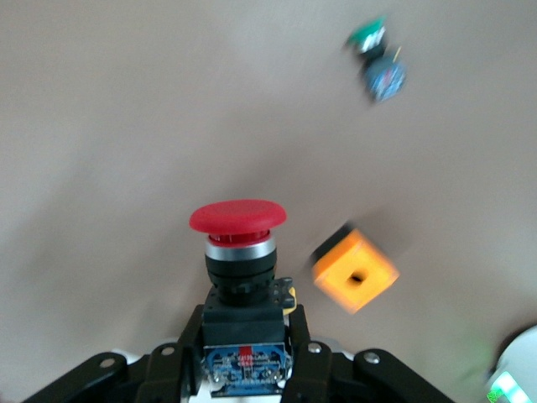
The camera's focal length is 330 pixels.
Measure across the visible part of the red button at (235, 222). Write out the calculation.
Actual size ≈ 4.2 cm
Opposite edges: (190, 225), (284, 219)
Size in pixels = √((284 − 190)² + (225 − 219)²) = 94 px
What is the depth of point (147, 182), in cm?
44.3
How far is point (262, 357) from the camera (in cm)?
13.0
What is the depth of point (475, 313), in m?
0.517
